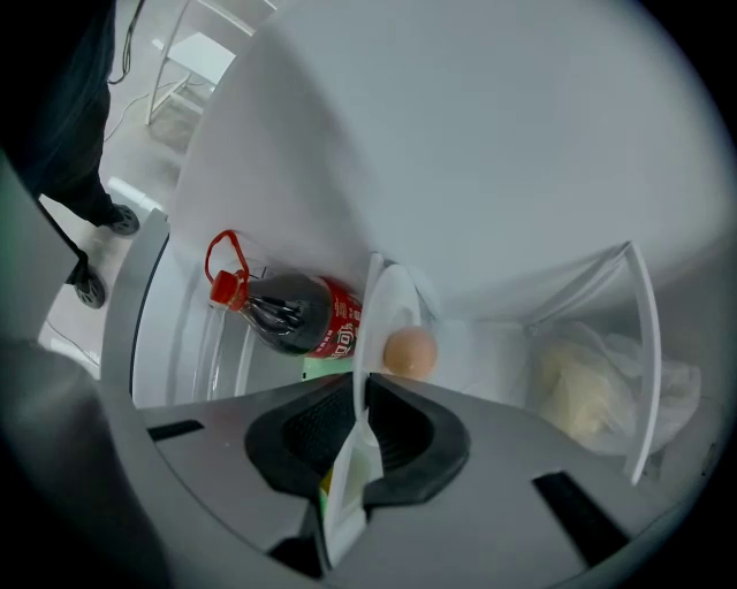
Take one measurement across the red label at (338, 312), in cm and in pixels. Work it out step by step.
True size ≈ 9.0 cm
Edges: (330, 358), (343, 288)
Size in the image = √((343 - 330)² + (358 - 288)²) = 71 px
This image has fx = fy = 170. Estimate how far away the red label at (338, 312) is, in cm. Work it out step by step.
Distance = focal length · true size / size in the image = 170 · 9.0 / 71 = 21.5 cm
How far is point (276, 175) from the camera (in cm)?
8.3
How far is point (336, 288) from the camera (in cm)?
21.0
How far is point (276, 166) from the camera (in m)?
0.077
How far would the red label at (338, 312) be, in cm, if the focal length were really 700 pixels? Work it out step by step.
Distance = focal length · true size / size in the image = 700 · 9.0 / 71 = 88.7 cm
